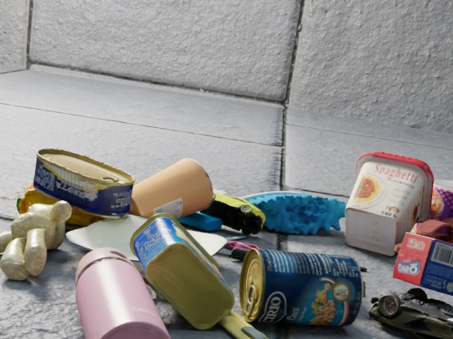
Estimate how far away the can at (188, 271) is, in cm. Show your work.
Opposite edges: (138, 228), (226, 315)
Real size parallel to the image plane ≈ 12.3 cm
Size in pixels = √((226 − 138)² + (315 − 228)²) = 124 px
Focal length ≈ 760 px
Depth = focal length × real size / size in pixels = 760 × 12.3 / 124 = 75.4 cm
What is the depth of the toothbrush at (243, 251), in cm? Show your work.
Opposite edges: (224, 246), (366, 271)
Real size parallel to the image plane ≈ 18.6 cm
Size in pixels = √((366 − 224)² + (271 − 246)²) = 144 px
Depth = focal length × real size / size in pixels = 760 × 18.6 / 144 = 98.2 cm
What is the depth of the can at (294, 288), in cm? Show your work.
Opposite edges: (239, 285), (365, 291)
Real size parallel to the image plane ≈ 12.9 cm
Size in pixels = √((365 − 239)² + (291 − 285)²) = 126 px
Depth = focal length × real size / size in pixels = 760 × 12.9 / 126 = 77.8 cm
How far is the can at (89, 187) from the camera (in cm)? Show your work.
Opposite edges: (35, 165), (130, 201)
Real size parallel to the image plane ≈ 13.1 cm
Size in pixels = √((130 − 35)² + (201 − 165)²) = 102 px
Depth = focal length × real size / size in pixels = 760 × 13.1 / 102 = 97.6 cm
